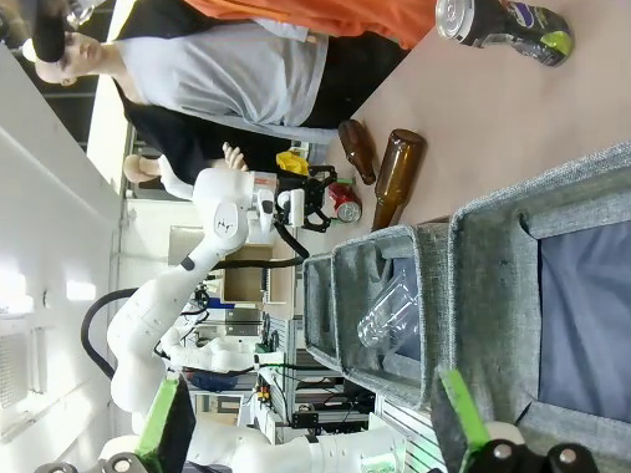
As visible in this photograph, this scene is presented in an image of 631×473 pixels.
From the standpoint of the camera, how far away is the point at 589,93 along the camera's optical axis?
0.347 metres

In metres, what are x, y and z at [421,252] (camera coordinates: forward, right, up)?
(0.492, 0.118, -0.016)

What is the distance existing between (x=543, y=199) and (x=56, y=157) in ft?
13.006

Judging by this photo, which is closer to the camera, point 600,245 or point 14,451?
point 600,245

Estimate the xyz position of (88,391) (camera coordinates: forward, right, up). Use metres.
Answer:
(4.146, -2.391, -1.612)

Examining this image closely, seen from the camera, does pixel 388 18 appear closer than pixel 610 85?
No

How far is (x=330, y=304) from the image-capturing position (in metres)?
1.062

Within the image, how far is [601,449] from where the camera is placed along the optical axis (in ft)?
0.955

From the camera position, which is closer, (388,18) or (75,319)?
(388,18)

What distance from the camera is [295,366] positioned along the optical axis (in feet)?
7.284

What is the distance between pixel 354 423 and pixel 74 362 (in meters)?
2.982

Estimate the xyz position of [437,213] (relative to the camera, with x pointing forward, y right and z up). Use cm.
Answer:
(63.7, 17.6, 3.4)

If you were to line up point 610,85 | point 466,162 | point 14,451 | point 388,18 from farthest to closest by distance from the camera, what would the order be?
point 14,451
point 388,18
point 466,162
point 610,85

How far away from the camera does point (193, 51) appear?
1068 millimetres

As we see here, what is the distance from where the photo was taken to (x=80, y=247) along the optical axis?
13.603 ft

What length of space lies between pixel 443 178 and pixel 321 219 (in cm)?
43.3

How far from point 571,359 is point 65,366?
13.791 ft

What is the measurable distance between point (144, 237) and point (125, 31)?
495.8 centimetres

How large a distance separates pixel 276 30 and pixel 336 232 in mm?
547

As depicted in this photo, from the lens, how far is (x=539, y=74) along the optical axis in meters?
0.417

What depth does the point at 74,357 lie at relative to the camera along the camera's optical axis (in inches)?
150.37

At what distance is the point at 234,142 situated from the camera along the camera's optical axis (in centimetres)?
127.6

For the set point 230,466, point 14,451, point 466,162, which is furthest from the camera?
point 14,451
